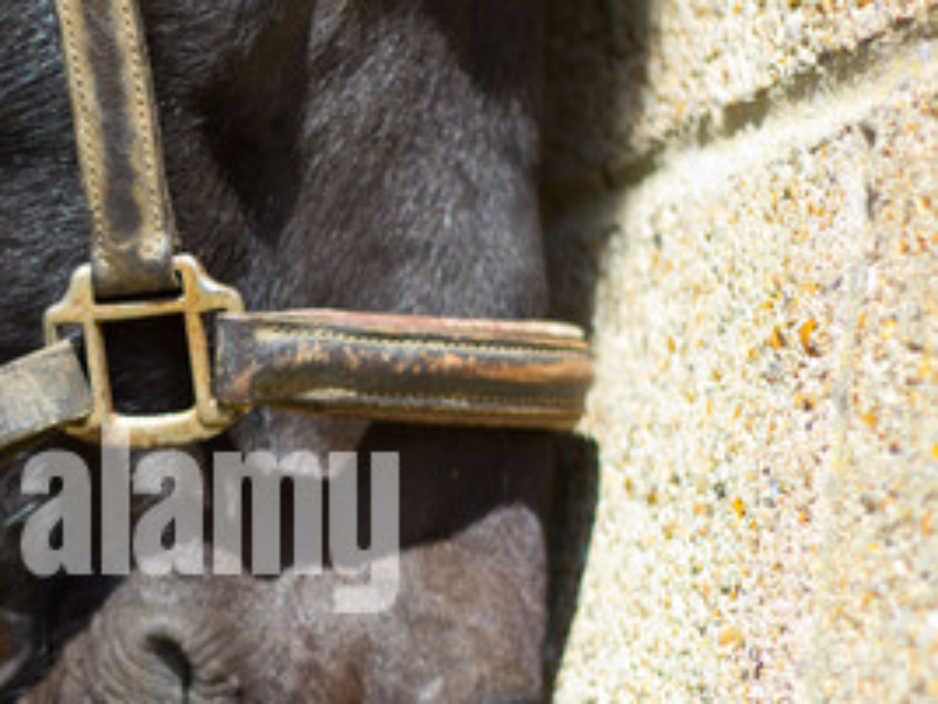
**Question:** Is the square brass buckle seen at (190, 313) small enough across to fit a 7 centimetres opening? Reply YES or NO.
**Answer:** YES

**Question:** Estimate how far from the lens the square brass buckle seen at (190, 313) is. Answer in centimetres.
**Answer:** Roughly 63.1 centimetres.

